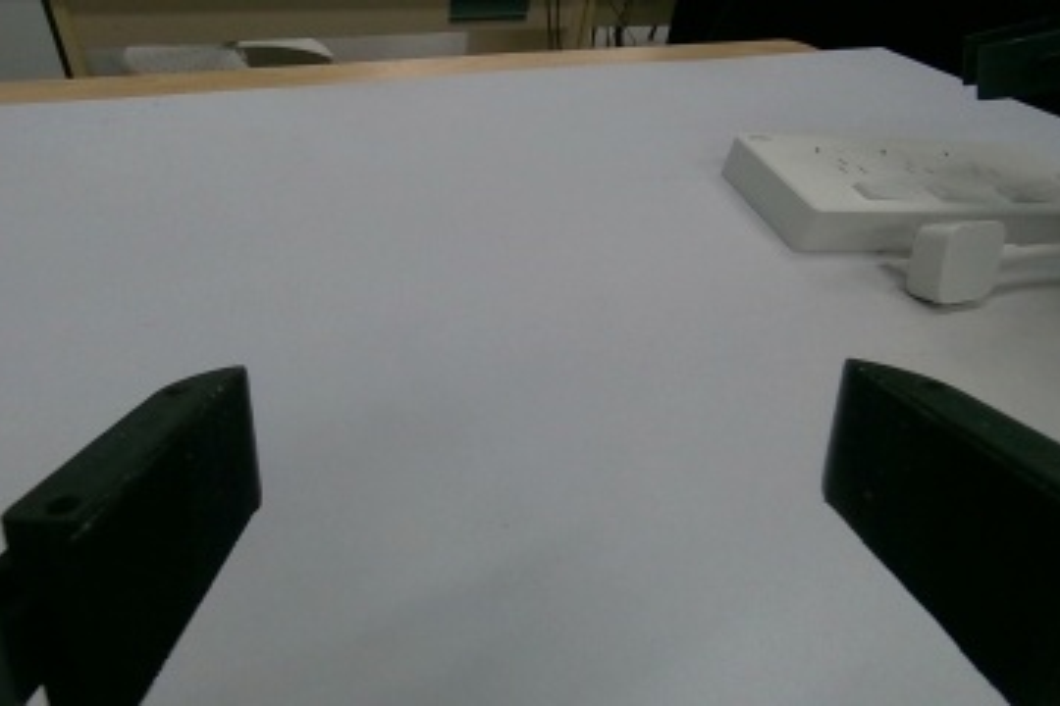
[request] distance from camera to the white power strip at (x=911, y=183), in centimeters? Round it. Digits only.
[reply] 33
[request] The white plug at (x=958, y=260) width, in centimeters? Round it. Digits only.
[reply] 4
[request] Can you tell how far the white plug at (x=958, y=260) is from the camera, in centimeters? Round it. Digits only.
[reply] 28
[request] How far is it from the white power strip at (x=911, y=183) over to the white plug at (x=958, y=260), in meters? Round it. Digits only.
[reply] 0.07
